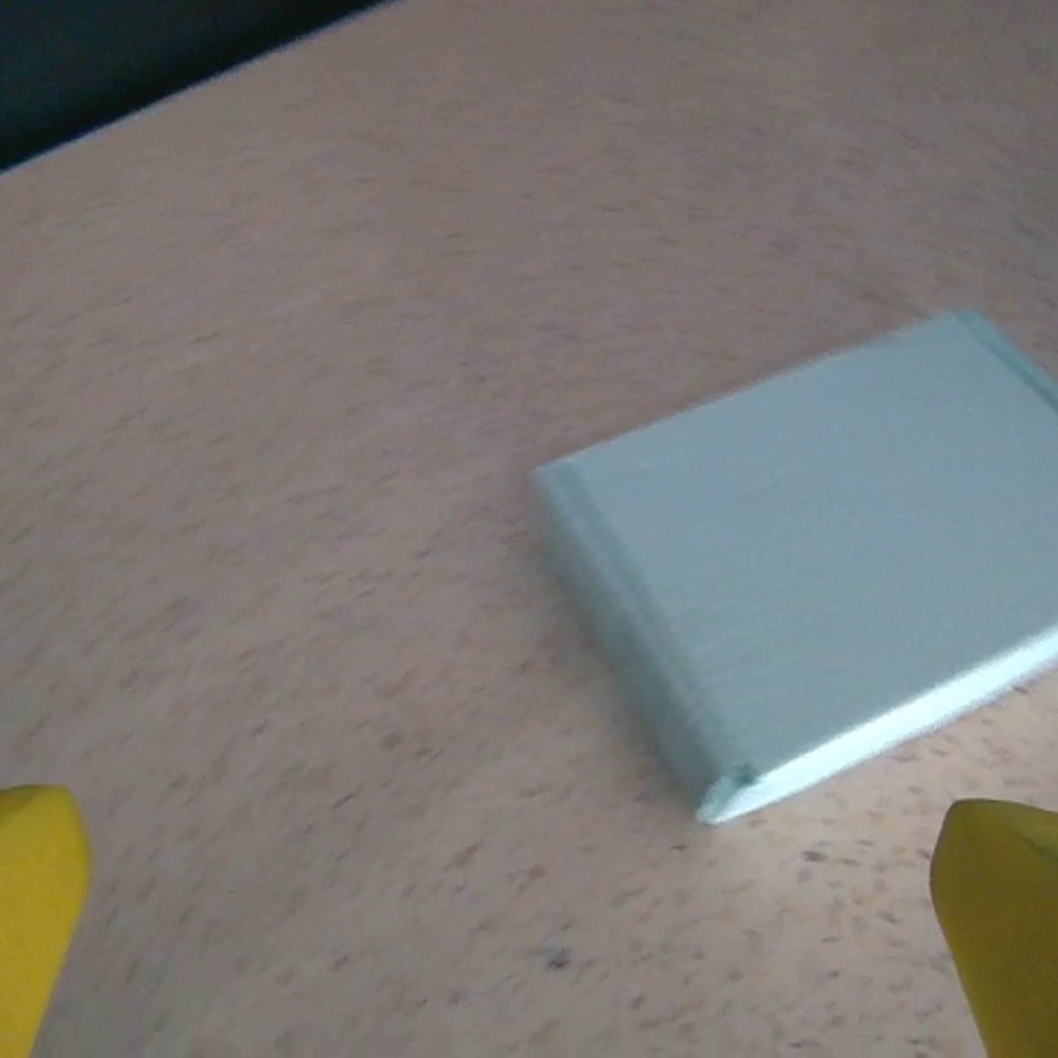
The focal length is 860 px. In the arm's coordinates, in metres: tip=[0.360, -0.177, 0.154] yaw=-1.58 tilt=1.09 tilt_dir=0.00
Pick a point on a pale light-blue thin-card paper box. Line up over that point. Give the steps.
Pale light-blue thin-card paper box: at (825, 560)
Going straight down, the gripper lands at: (522, 1001)
Gap right in the image ≈ 0.081 m
Gap up in the image ≈ 0.099 m
Image right, in the arm's axes = (cos(yaw), sin(yaw)) = (cos(-1.58), sin(-1.58)) = (-0.009, -1.000)
Image up, in the arm's axes = (-sin(yaw), cos(yaw)) = (1.000, -0.009)
Move = gap right * image right + gap up * image up = 0.081 * (-0.009, -1.000) + 0.099 * (1.000, -0.009) = (0.098, -0.082) m
Goal = tip + move = (0.360, -0.177) + (0.098, -0.082) = (0.458, -0.259) m
Distance to move = sqrt(0.098^2 + (-0.082)^2) = 0.128 m
Lined up to begin with (within 0.02 m)? 0.128 >= 0.02, so no
